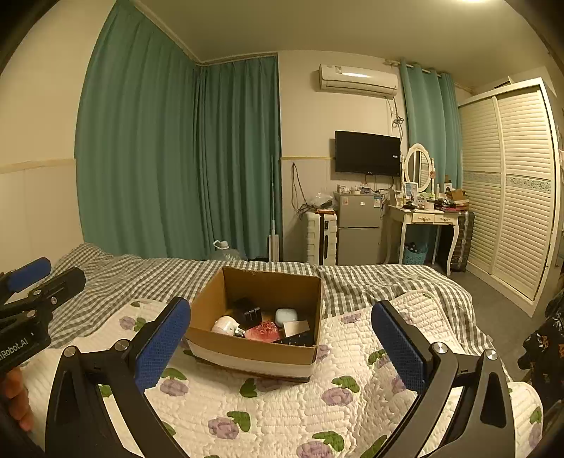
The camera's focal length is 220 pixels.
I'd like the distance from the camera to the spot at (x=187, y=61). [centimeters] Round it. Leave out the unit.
163
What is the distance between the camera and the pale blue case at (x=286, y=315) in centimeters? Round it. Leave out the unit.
43
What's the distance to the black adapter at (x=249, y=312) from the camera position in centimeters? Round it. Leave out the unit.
41
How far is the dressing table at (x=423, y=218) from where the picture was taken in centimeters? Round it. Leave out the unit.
170
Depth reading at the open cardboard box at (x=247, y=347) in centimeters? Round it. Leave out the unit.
28
